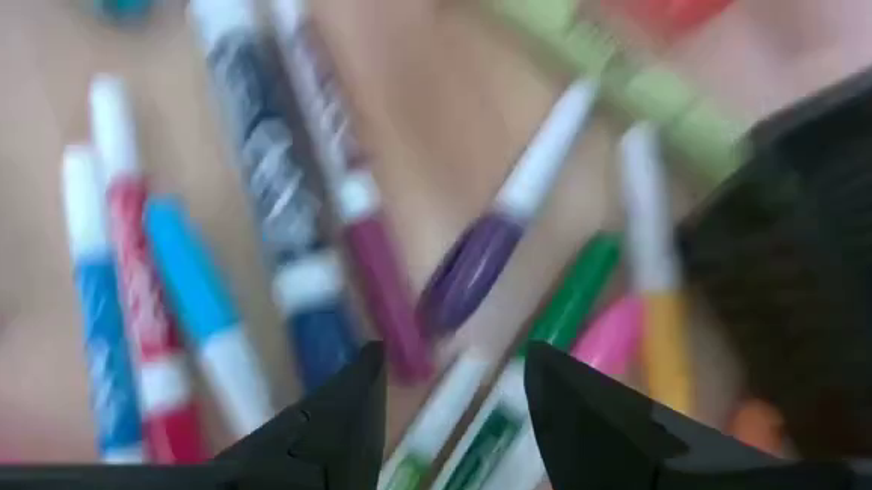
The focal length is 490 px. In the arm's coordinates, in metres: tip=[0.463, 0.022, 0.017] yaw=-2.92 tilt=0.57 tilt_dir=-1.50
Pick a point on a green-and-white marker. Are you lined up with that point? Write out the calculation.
Green-and-white marker: pixel (491, 437)
Where the gripper would land: (440, 362)
Error right in the image ≈ 0.012 m
Error up in the image ≈ -0.019 m
Image right, in the arm's axes = (cos(yaw), sin(yaw)) = (cos(-2.92), sin(-2.92)) = (-0.976, -0.220)
Image up, in the arm's axes = (-sin(yaw), cos(yaw)) = (0.220, -0.976)
Move = error right · image right + error up · image up = 0.012 · (-0.976, -0.220) + (-0.019) · (0.220, -0.976) = (-0.016, 0.016) m
Goal = tip + move = (0.463, 0.022) + (-0.016, 0.016) = (0.447, 0.038) m
Distance to move = √((-0.016)² + 0.016²) = 0.023 m
Lined up (within 0.02 m)? 0.023 ≥ 0.02, so no
